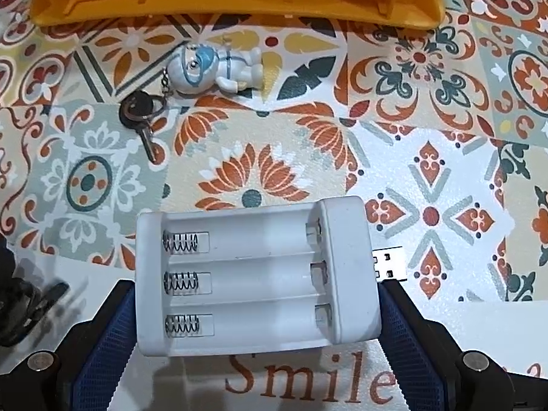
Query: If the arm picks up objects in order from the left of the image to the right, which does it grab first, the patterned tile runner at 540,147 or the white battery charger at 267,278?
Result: the white battery charger
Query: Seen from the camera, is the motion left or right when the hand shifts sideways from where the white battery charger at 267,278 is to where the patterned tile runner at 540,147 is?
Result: right
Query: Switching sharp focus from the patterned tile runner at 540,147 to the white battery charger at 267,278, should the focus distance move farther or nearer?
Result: nearer
